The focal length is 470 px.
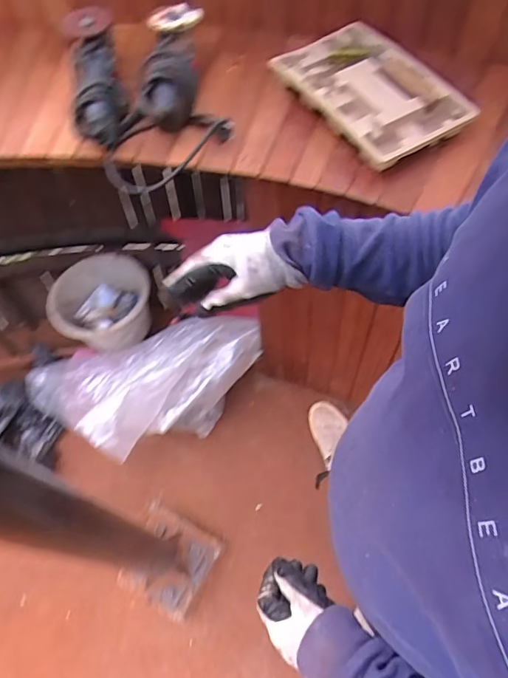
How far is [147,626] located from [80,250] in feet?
3.488

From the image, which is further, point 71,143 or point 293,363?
point 293,363

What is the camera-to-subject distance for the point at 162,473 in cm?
135.3

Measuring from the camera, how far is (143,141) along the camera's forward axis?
80.1 centimetres

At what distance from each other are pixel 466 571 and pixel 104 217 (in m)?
1.339

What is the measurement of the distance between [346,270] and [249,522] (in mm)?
983

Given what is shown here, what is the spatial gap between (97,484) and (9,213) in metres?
0.794

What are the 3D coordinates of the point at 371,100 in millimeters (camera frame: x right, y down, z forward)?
(188, -381, 758)

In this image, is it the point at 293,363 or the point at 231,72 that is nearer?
the point at 231,72

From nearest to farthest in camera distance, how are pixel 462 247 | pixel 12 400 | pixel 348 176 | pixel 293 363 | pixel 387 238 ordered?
pixel 462 247
pixel 387 238
pixel 348 176
pixel 293 363
pixel 12 400

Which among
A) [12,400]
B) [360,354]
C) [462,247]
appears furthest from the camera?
[12,400]

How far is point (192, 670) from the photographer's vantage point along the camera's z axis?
3.755 ft

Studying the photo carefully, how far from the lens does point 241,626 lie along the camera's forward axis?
3.875 ft

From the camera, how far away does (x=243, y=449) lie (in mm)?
1386

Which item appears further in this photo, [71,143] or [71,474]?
[71,474]

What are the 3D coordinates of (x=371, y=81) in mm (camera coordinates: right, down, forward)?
(190, -417, 770)

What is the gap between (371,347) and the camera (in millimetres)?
1044

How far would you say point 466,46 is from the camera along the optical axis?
82.8cm

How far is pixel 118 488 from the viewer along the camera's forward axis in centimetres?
132.7

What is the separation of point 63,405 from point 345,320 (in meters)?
0.796

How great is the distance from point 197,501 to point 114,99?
998 mm

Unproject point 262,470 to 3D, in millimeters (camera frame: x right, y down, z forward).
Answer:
(24, 374, 1356)

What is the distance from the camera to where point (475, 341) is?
0.260m
